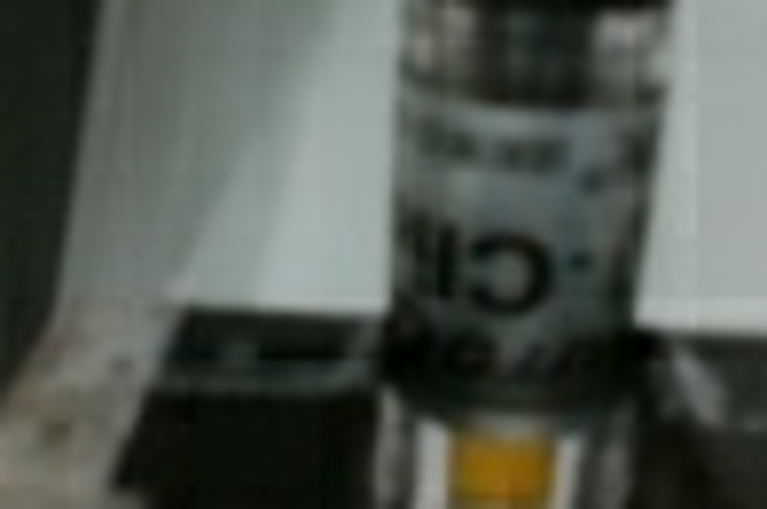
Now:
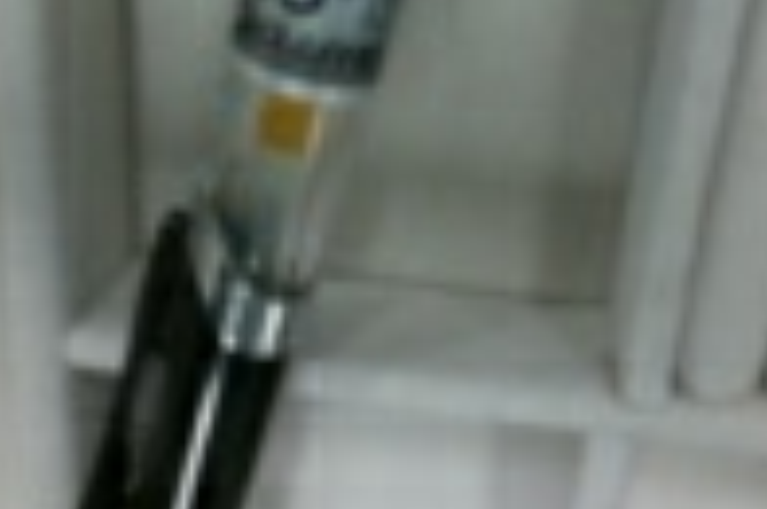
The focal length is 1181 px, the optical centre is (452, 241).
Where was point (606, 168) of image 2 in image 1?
out of view
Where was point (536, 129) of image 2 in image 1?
out of view
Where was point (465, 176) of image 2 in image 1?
out of view
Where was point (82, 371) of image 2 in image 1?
out of view
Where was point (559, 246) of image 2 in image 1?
out of view
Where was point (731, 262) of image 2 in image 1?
out of view
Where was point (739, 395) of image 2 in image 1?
out of view
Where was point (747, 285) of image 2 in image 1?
out of view
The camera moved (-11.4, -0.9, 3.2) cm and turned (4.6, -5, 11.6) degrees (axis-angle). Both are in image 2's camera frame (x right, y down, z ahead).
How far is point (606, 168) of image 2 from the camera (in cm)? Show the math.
Same point in image 1: out of view, so can't triangulate
Depth: about 11.9 cm
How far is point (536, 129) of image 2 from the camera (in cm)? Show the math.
Same point in image 1: out of view, so can't triangulate
Depth: about 11.8 cm
